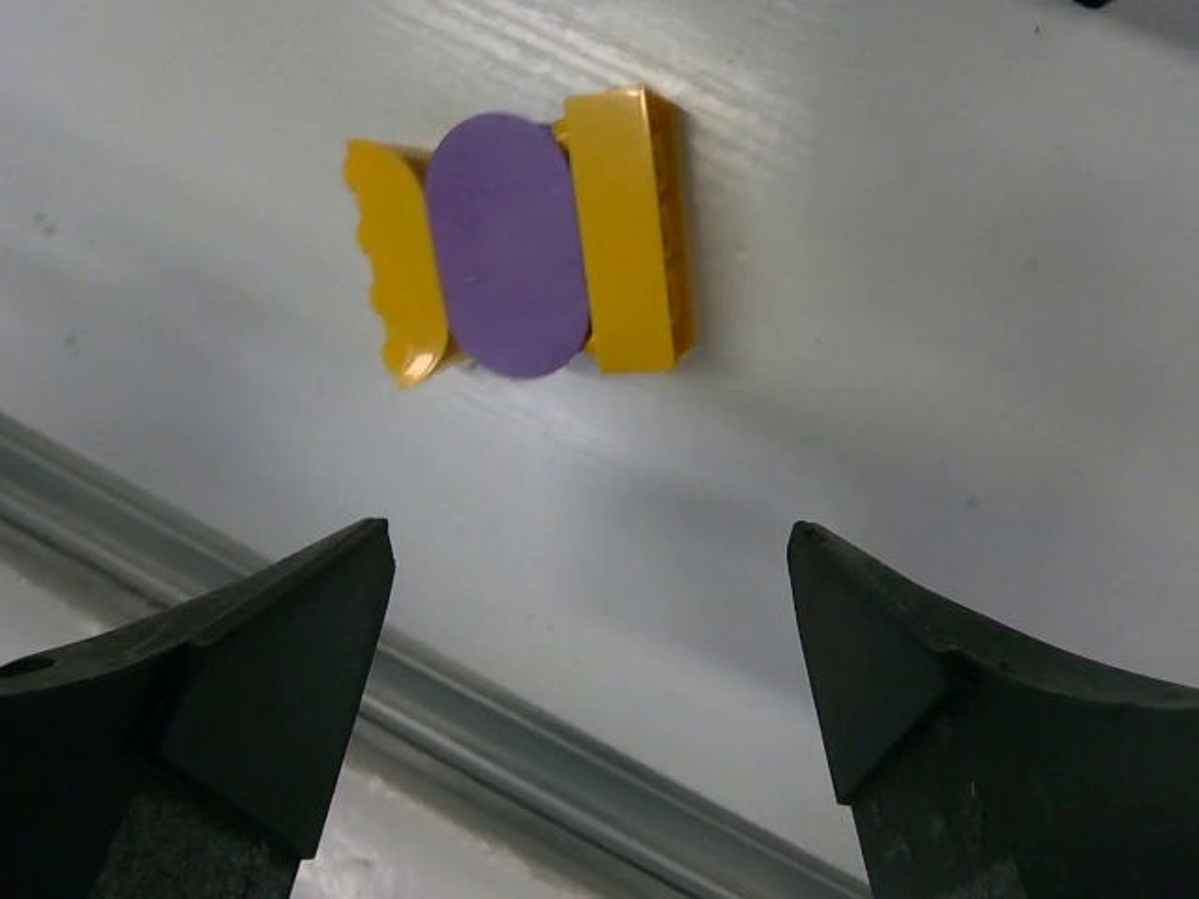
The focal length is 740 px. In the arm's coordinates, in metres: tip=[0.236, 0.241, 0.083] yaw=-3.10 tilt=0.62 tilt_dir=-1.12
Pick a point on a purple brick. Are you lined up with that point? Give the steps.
Purple brick: pixel (503, 244)
Going straight down, the gripper lands at: (665, 438)
Error right in the image: about -0.034 m
Error up in the image: about 0.055 m
Image right, in the arm's axes = (cos(yaw), sin(yaw)) = (cos(-3.10), sin(-3.10)) = (-0.999, -0.042)
Image up, in the arm's axes = (-sin(yaw), cos(yaw)) = (0.042, -0.999)
Move = error right * image right + error up * image up = -0.034 * (-0.999, -0.042) + 0.055 * (0.042, -0.999) = (0.036, -0.054) m
New position = tip + move = (0.236, 0.241) + (0.036, -0.054) = (0.272, 0.187) m
Length of the move = sqrt(0.036^2 + (-0.054)^2) = 0.065 m
Lined up (within 0.02 m)? 0.065 >= 0.02, so no
